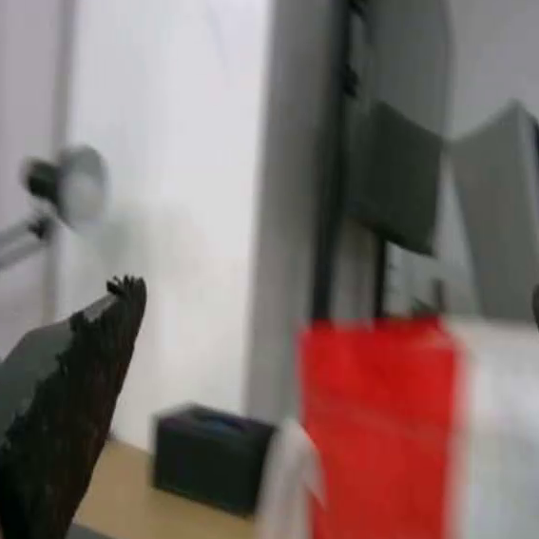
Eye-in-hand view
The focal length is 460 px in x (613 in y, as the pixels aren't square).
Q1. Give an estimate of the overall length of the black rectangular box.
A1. close to 19.3 cm

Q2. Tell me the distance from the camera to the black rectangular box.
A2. I'd estimate 77.6 cm.

